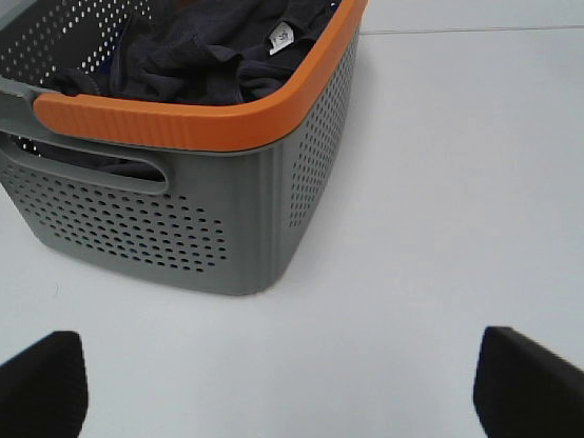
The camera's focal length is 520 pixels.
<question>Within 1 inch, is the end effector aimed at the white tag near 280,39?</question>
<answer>No.</answer>
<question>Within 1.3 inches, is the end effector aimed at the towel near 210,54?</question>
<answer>No.</answer>
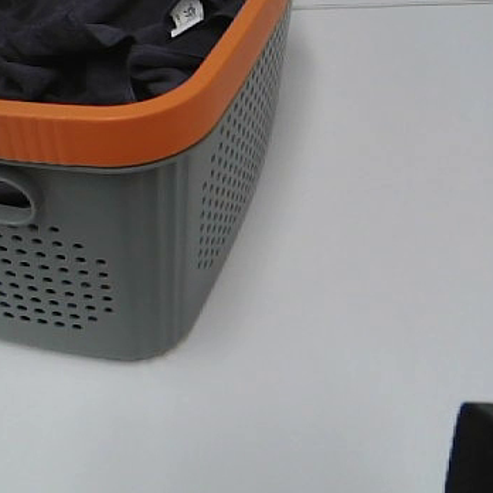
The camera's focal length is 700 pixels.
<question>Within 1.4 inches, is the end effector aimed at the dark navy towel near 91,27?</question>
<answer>No.</answer>
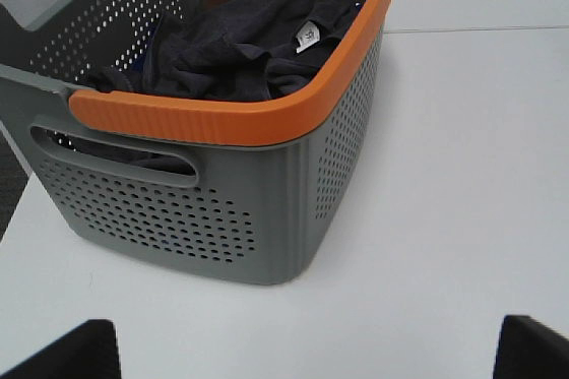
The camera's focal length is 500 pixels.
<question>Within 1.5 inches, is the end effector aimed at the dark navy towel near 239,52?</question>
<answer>No.</answer>
